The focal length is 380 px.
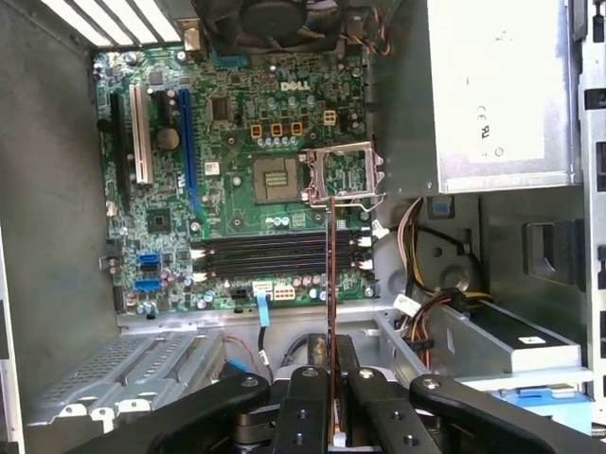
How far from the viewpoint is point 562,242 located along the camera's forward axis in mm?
211

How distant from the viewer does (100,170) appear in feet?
1.124

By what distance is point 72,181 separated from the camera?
30.0 cm

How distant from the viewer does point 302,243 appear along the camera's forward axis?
0.343m

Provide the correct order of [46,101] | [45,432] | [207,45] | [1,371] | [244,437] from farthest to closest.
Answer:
[207,45], [46,101], [45,432], [1,371], [244,437]

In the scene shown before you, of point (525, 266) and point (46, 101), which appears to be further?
point (46, 101)

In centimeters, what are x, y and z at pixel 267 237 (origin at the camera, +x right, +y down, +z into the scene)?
(-3.3, 0.6, 34.4)

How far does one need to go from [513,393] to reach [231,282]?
9.29 inches

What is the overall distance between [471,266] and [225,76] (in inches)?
11.56

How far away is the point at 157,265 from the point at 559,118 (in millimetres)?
321

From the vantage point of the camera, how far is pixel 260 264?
1.130 feet

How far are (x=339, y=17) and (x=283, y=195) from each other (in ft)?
0.499

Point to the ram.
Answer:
(331, 275)

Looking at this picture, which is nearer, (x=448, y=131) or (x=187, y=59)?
(x=448, y=131)

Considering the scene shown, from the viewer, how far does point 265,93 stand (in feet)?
1.119

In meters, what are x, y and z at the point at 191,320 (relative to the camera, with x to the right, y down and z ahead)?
(-0.108, 0.086, 0.360)

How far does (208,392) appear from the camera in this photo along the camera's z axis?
103 millimetres

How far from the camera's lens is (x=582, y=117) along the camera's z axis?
20.0cm
